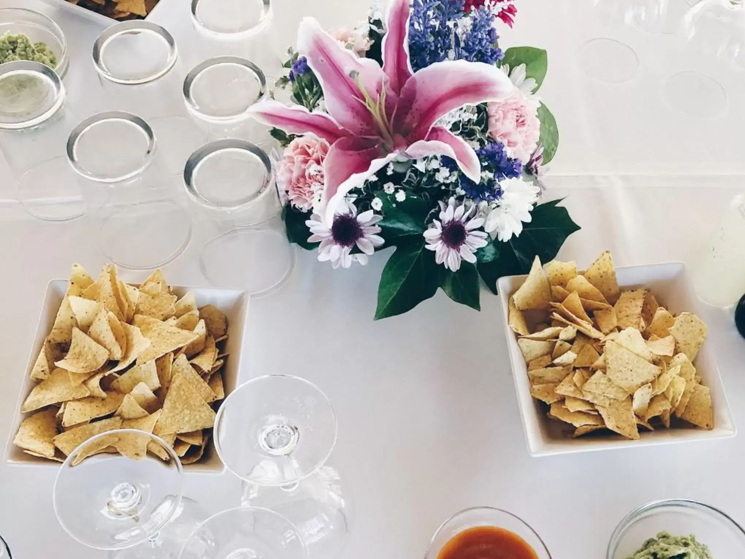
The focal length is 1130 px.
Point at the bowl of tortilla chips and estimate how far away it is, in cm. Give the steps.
Pixel: (610, 356)
Edges: (501, 306), (731, 415)
Apparent size = √((731 - 501)² + (415 - 306)²) = 255 px
Real size ≈ 20.1 cm
Depth = focal length · real size / apparent size = 1130 · 20.1 / 255 = 89.1 cm
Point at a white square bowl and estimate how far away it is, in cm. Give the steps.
Pixel: (229, 373)
Edges: (21, 395), (242, 333)
Apparent size = √((242 - 21)² + (395 - 333)²) = 230 px
Real size ≈ 18.3 cm
Depth = focal length · real size / apparent size = 1130 · 18.3 / 230 = 89.9 cm
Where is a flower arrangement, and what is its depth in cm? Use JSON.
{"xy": [419, 137], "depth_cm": 81.4}
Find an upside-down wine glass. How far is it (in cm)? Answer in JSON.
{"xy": [288, 459], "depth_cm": 86.0}
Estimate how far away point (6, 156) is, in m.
1.054
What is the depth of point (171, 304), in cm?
89.5
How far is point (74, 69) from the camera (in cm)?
109.4
